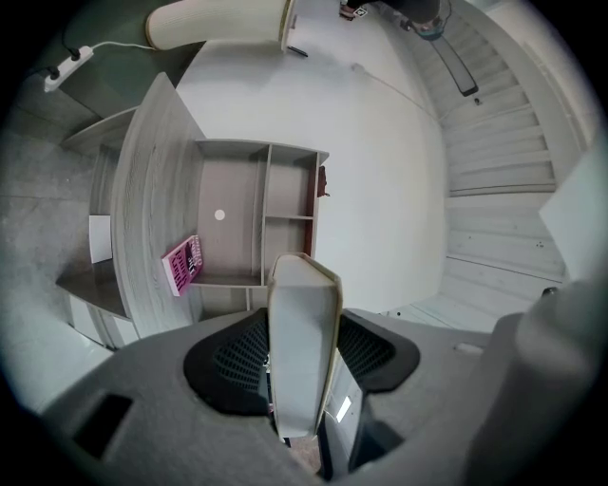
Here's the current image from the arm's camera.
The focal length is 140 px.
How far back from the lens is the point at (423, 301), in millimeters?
1368

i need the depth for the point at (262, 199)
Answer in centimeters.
67.0

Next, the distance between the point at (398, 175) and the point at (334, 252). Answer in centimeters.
73.9

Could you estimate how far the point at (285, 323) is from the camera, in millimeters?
79

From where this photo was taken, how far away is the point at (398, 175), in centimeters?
86.8

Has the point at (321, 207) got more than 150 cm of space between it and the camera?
no

